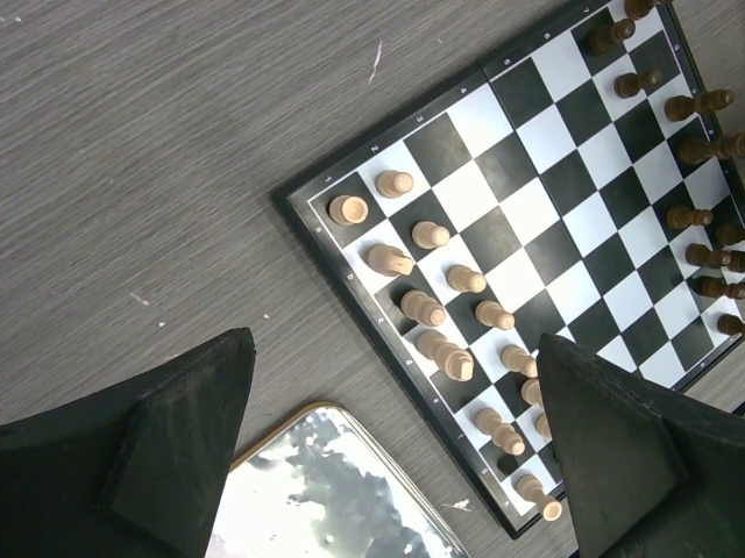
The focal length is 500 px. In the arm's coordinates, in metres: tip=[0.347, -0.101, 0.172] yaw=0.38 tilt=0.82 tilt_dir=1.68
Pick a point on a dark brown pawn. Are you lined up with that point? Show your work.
Dark brown pawn: at (607, 35)
Going straight down, the gripper lands at: (324, 288)
Error right in the picture ≈ 0.167 m
Error up in the picture ≈ 0.151 m
Picture right, in the arm's axes = (cos(yaw), sin(yaw)) = (cos(0.38), sin(0.38)) = (0.929, 0.371)
Picture up, in the arm's axes = (-sin(yaw), cos(yaw)) = (-0.371, 0.929)
Move = error right * picture right + error up * picture up = 0.167 * (0.929, 0.371) + 0.151 * (-0.371, 0.929) = (0.099, 0.202) m
Target = tip + move = (0.347, -0.101) + (0.099, 0.202) = (0.446, 0.101) m
Distance to move = sqrt(0.099^2 + 0.202^2) = 0.225 m
Lined up (within 0.02 m)? 0.225 >= 0.02, so no
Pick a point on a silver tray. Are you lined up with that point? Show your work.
Silver tray: at (321, 499)
Going straight down, the gripper lands at: (324, 288)
Error right in the picture ≈ -0.004 m
Error up in the picture ≈ -0.133 m
Picture right, in the arm's axes = (cos(yaw), sin(yaw)) = (cos(0.38), sin(0.38)) = (0.929, 0.371)
Picture up, in the arm's axes = (-sin(yaw), cos(yaw)) = (-0.371, 0.929)
Move = error right * picture right + error up * picture up = -0.004 * (0.929, 0.371) + (-0.133) * (-0.371, 0.929) = (0.046, -0.125) m
Target = tip + move = (0.347, -0.101) + (0.046, -0.125) = (0.393, -0.226) m
Distance to move = sqrt(0.046^2 + (-0.125)^2) = 0.133 m
Lined up (within 0.02 m)? 0.133 >= 0.02, so no
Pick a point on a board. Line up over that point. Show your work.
Board: at (552, 179)
Going straight down, the gripper lands at: (324, 288)
Error right in the picture ≈ 0.141 m
Error up in the picture ≈ 0.065 m
Picture right, in the arm's axes = (cos(yaw), sin(yaw)) = (cos(0.38), sin(0.38)) = (0.929, 0.371)
Picture up, in the arm's axes = (-sin(yaw), cos(yaw)) = (-0.371, 0.929)
Move = error right * picture right + error up * picture up = 0.141 * (0.929, 0.371) + 0.065 * (-0.371, 0.929) = (0.107, 0.113) m
Target = tip + move = (0.347, -0.101) + (0.107, 0.113) = (0.454, 0.012) m
Distance to move = sqrt(0.107^2 + 0.113^2) = 0.156 m
Lined up to begin with (within 0.02 m)? 0.156 >= 0.02, so no
